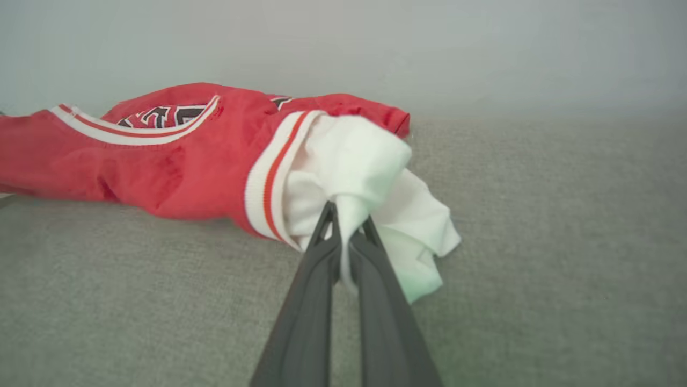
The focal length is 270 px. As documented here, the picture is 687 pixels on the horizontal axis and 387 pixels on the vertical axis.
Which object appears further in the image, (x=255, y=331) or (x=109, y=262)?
(x=109, y=262)

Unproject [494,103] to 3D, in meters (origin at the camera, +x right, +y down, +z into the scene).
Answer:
(0.196, -0.112, 0.332)

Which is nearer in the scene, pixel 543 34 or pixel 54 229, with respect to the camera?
pixel 54 229

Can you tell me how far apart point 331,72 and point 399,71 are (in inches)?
3.37

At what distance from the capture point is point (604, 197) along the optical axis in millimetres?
141

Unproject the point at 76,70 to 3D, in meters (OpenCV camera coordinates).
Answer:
(-0.431, -0.195, 0.403)

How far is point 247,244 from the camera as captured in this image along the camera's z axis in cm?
15.2

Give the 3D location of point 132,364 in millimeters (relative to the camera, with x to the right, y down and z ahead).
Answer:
(-100, 83, 120)

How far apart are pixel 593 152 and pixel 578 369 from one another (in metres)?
0.137

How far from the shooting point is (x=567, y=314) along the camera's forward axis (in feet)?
0.354

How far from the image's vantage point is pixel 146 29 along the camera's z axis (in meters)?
0.329

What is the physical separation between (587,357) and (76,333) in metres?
0.244

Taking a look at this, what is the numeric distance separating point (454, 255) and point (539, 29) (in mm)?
277

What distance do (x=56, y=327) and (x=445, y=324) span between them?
0.683ft

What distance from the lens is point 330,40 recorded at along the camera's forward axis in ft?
0.999

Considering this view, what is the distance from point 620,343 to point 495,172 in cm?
10.0

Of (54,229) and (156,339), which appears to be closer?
(156,339)

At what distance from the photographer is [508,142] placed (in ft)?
0.592

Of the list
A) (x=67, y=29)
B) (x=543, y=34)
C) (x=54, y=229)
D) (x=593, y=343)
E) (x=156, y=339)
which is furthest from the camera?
(x=67, y=29)

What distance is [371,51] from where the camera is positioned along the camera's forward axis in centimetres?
30.8

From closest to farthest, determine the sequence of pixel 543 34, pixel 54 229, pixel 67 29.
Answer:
pixel 54 229, pixel 543 34, pixel 67 29

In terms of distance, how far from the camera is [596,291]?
0.111 m

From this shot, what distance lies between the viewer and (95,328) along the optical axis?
133 mm
